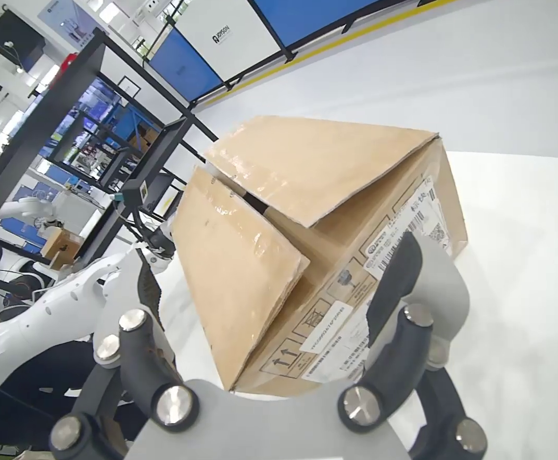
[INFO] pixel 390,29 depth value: 1.802 m
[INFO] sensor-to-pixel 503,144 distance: 0.920 m
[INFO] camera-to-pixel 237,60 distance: 3.116 m
